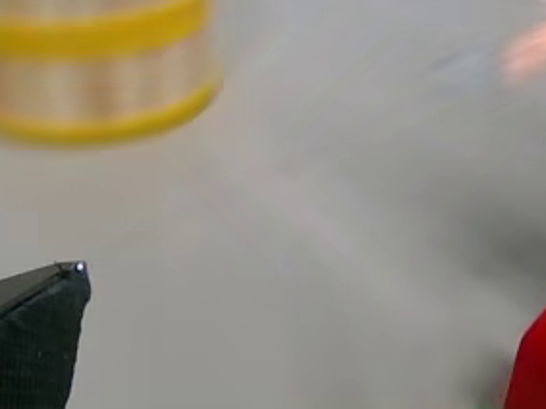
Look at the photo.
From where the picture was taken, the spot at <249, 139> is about 17.3 inches away.
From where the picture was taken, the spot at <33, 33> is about 15.6 inches away.
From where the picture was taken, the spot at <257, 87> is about 19.7 inches away.
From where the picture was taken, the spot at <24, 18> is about 15.4 inches away.
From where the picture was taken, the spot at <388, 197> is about 14.9 inches away.
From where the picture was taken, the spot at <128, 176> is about 15.9 inches away.
